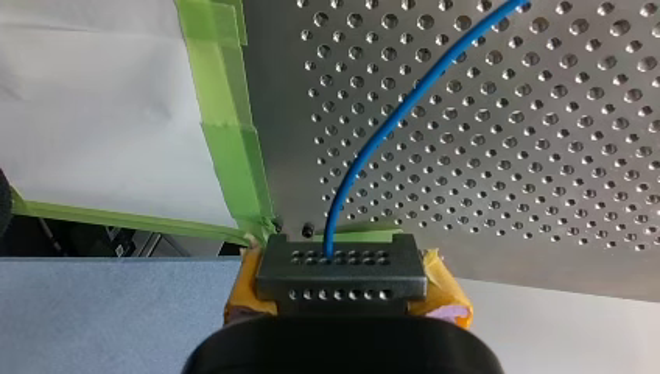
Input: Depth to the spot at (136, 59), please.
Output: 13.0 in
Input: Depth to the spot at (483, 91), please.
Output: 11.4 in
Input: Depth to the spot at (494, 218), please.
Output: 14.3 in
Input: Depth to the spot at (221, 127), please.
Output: 13.9 in
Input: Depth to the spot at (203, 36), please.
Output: 11.9 in
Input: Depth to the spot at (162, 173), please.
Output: 16.2 in
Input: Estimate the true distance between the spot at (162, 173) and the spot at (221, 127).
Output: 3.6 in
